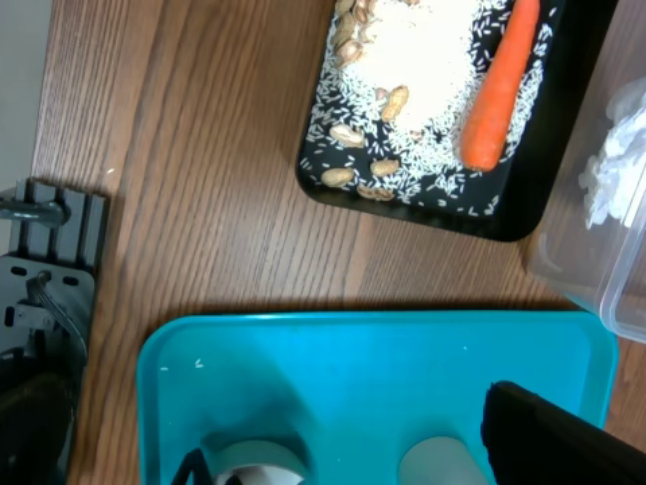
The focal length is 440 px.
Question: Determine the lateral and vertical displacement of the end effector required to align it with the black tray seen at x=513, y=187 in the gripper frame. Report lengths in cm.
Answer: 18.6 cm to the right and 4.0 cm down

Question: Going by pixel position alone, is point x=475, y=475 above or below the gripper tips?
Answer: below

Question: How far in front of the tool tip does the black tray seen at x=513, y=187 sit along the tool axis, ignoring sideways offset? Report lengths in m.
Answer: 0.258 m

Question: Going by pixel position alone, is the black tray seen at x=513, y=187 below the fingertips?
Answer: no

